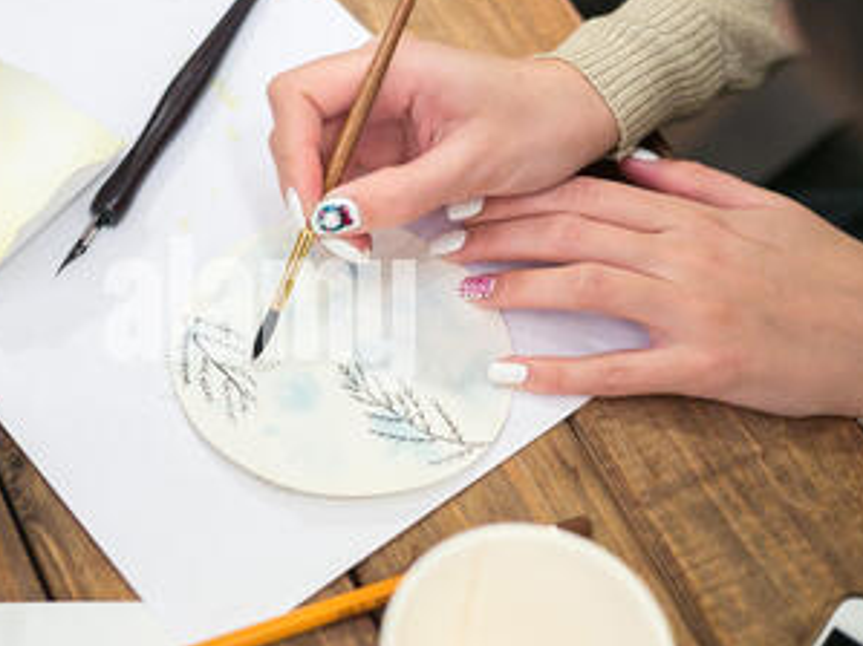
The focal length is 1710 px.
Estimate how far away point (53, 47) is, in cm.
63.8
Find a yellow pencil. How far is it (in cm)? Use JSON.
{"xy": [269, 633], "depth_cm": 52.8}
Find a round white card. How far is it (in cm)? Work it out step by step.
Location: (342, 370)
Endpoints: (171, 350), (509, 393)
Size in the image = sqrt((509 - 171)^2 + (393 - 350)^2) = 341 px
Real size ≈ 11.5 cm
Depth = focal length * real size / size in the image = 1710 * 11.5 / 341 = 57.7 cm
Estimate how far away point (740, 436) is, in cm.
57.7
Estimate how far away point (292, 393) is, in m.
0.570
